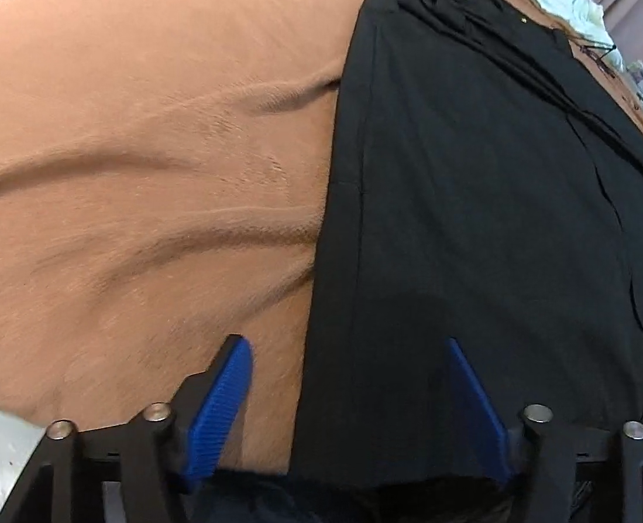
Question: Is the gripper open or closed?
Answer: The gripper is open.

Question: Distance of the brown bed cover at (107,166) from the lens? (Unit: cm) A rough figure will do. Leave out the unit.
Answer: 13

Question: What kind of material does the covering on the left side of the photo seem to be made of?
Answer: Soft, fleecy fabric

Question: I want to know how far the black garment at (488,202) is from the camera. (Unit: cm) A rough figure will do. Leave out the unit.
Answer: 19

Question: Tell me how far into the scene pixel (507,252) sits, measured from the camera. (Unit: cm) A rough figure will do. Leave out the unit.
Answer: 17

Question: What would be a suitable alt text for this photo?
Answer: A robot gripper with blue pads reaches over a black garment lying on a soft brown cover.

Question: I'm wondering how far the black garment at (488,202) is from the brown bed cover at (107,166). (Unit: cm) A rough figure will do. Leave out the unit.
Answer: 19

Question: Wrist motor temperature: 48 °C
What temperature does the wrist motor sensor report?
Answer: The wrist motor sensor reports 48 °C.

